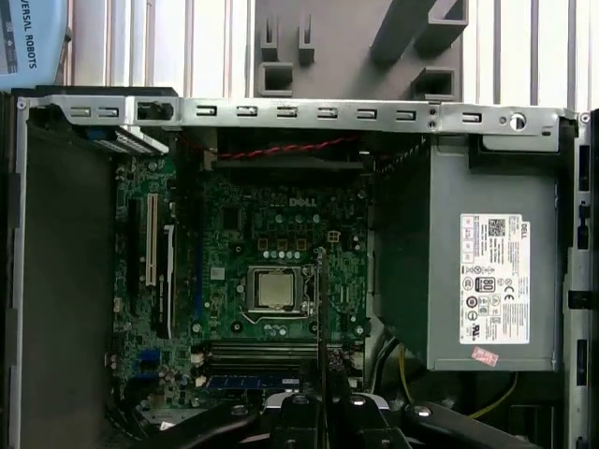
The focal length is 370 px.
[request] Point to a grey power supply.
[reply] 495,270
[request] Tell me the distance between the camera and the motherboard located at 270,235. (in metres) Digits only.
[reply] 0.359
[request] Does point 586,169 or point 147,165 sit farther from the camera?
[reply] point 147,165
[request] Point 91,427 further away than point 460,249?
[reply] Yep
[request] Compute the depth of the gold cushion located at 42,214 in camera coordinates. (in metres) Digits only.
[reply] Not in this picture
